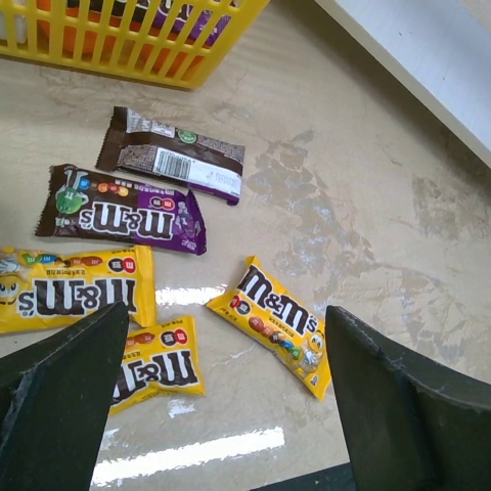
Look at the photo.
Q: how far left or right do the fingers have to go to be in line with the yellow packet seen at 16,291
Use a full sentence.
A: Measured left/right from the fingertips, the yellow packet seen at 16,291 sits 5.7 inches to the left.
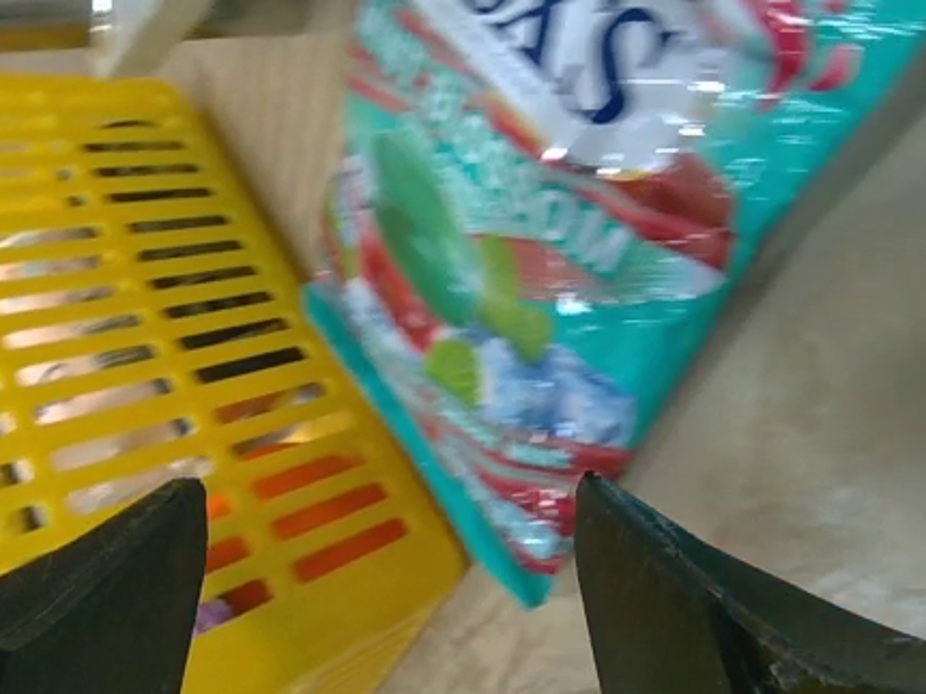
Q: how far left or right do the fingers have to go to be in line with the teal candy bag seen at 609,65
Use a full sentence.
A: Measured left/right from the fingertips, the teal candy bag seen at 609,65 sits 1.5 inches to the right.
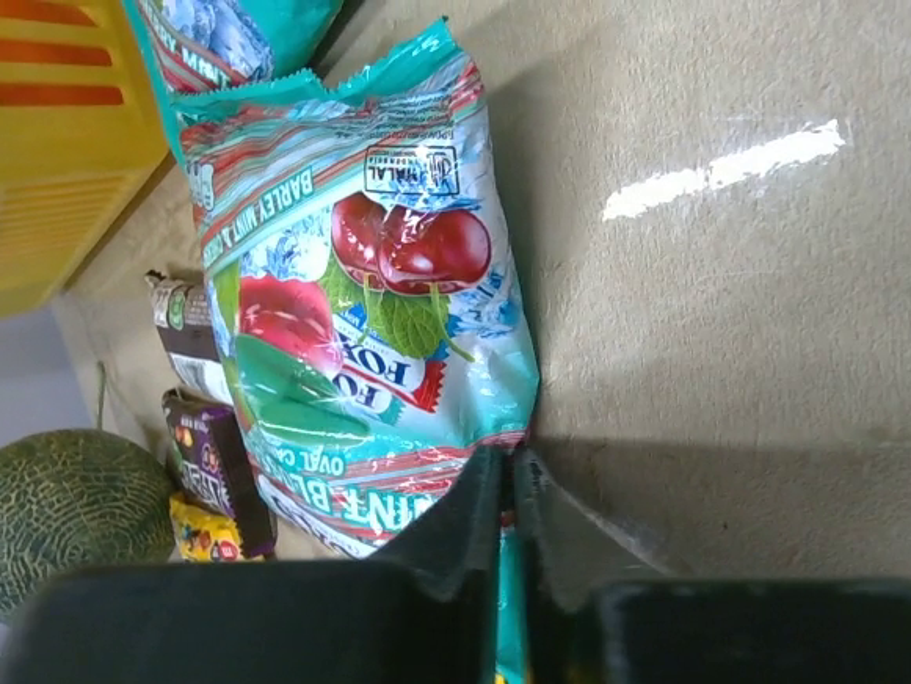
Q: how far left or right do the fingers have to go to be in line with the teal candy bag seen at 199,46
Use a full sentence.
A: Measured left/right from the fingertips, the teal candy bag seen at 199,46 sits 3.3 inches to the left.
